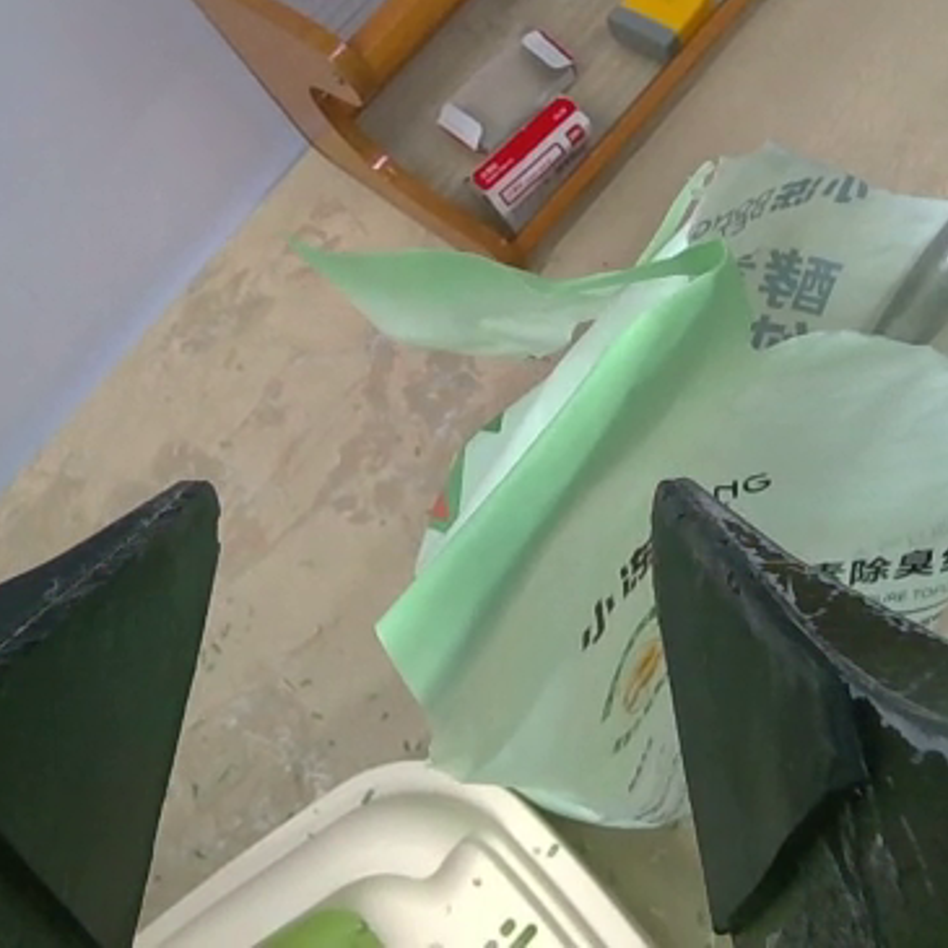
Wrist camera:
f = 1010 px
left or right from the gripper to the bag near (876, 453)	right
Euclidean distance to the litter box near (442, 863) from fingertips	26.5 cm
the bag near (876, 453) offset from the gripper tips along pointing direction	6.9 cm
